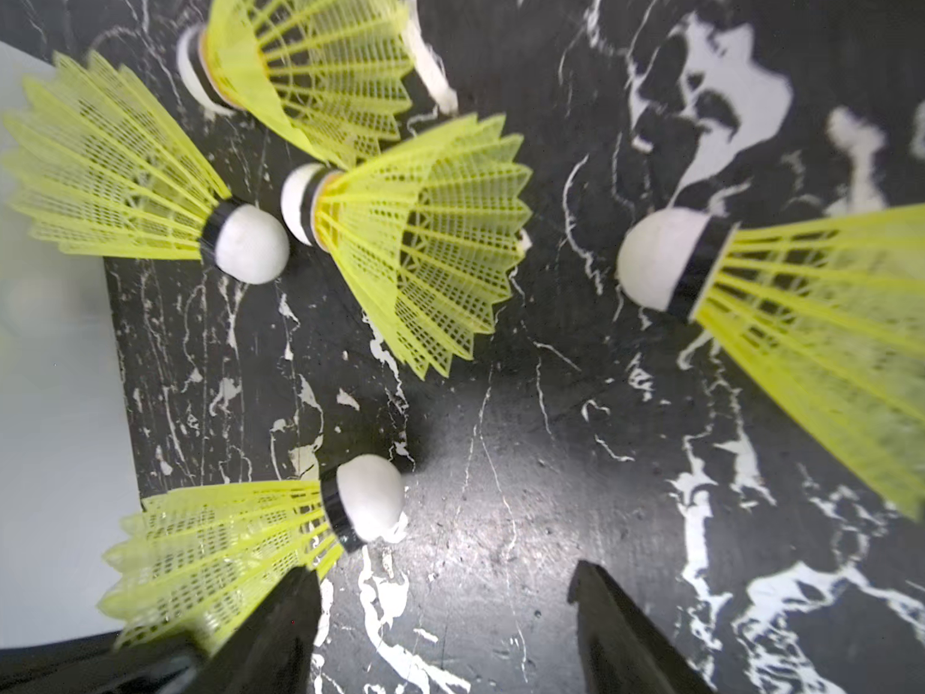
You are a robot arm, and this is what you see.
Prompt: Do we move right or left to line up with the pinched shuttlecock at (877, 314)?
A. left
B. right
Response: B.

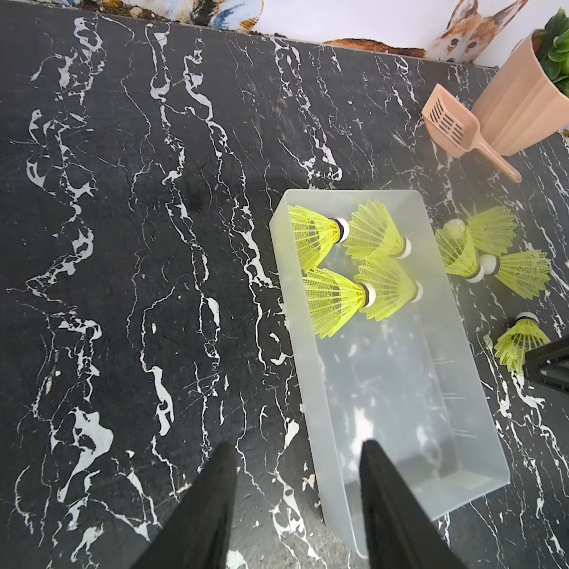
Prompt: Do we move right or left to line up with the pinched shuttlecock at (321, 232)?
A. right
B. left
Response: A.

